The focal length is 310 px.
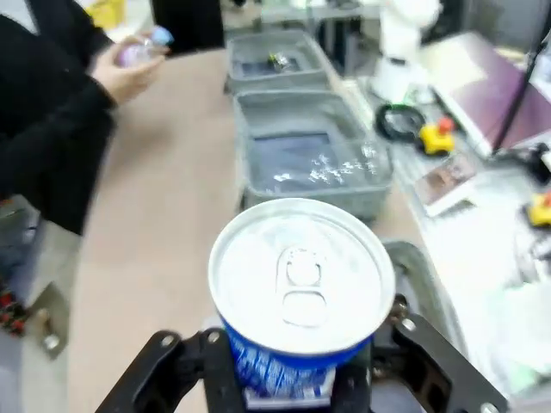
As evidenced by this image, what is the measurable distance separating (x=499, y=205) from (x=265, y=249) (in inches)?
31.56

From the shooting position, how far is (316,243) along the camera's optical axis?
104 millimetres

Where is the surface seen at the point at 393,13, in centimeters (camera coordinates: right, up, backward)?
(32.1, 54.9, -70.1)

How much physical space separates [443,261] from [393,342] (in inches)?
22.97

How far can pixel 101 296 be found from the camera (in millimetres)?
439

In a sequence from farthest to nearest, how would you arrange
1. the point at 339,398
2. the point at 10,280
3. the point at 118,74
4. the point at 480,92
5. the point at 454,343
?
the point at 10,280 > the point at 480,92 > the point at 118,74 > the point at 454,343 > the point at 339,398

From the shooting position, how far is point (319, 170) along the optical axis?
45.1cm

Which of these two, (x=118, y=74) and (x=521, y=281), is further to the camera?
(x=521, y=281)

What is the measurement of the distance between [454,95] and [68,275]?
75.50 inches

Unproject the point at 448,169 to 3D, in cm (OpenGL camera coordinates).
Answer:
(40.2, 9.8, -65.0)

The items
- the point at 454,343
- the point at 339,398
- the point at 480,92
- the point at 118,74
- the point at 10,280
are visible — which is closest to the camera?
the point at 339,398

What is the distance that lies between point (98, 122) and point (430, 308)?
0.789 meters

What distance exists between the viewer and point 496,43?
2166 millimetres

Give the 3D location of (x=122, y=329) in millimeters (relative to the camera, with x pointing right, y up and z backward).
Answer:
(-231, -176, -407)

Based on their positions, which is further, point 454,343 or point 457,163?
point 457,163

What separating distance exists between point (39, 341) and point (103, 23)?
6.243 ft

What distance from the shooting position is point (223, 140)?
642 millimetres

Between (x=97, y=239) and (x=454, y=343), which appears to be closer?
(x=454, y=343)

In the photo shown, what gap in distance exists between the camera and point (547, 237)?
1.901ft

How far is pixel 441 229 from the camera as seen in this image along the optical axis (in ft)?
2.085

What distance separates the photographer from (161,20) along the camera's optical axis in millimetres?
1226

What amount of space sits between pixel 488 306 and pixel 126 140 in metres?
0.883

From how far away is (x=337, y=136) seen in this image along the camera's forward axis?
0.614 m
